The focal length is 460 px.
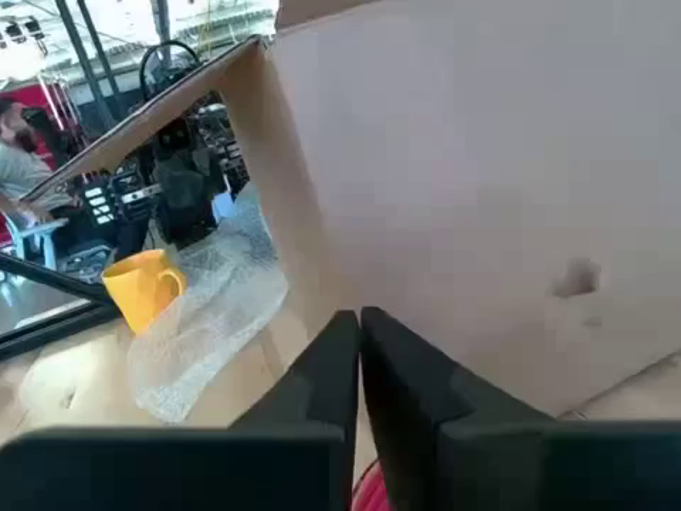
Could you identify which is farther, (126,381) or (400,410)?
(126,381)

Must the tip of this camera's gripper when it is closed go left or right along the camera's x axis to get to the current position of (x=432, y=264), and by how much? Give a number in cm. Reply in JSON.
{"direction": "right", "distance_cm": 4.0}

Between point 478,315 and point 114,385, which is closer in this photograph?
point 478,315

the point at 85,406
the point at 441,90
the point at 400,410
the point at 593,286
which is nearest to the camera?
the point at 400,410

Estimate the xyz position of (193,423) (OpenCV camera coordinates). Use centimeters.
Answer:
(-12.8, 14.6, 39.3)

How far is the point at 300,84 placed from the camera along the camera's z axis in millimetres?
186

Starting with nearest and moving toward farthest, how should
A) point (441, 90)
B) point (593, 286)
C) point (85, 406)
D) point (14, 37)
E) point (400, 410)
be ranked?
point (400, 410) < point (441, 90) < point (593, 286) < point (85, 406) < point (14, 37)

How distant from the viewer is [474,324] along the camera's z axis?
25.4 cm

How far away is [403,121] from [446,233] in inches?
2.33

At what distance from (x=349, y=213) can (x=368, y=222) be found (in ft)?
0.033

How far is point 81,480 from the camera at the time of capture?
33mm

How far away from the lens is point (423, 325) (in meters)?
0.242

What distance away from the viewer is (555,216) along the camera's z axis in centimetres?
25.1

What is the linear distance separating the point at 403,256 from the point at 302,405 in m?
0.168

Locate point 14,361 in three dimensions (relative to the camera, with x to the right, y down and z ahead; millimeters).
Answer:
(-480, 156, 648)

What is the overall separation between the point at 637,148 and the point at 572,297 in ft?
0.290

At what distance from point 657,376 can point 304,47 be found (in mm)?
311

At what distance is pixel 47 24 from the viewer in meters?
3.268

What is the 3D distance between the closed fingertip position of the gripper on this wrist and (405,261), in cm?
12.1

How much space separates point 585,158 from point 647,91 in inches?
1.88

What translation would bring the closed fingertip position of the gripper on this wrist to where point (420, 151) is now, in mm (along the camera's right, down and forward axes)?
(31, -66, 103)

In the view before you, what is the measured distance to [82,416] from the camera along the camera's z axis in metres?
0.459

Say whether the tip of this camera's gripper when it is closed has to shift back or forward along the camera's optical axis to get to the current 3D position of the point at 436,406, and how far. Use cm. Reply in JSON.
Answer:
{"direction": "back", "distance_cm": 4.7}

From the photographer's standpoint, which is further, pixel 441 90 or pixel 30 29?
pixel 30 29

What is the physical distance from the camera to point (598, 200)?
258 mm

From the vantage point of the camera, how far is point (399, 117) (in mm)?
204

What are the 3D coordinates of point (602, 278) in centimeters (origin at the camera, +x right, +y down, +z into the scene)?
(15.4, 1.4, 27.8)
